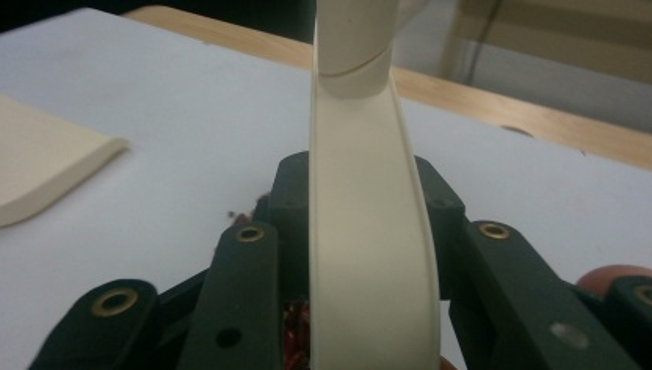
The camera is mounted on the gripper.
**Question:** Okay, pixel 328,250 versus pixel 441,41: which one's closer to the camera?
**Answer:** pixel 328,250

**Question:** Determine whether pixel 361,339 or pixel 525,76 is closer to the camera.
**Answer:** pixel 361,339

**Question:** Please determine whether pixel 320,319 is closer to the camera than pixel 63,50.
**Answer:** Yes

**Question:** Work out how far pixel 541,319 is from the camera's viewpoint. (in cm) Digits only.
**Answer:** 5.1

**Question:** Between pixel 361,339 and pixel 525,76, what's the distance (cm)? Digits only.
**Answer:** 145.5

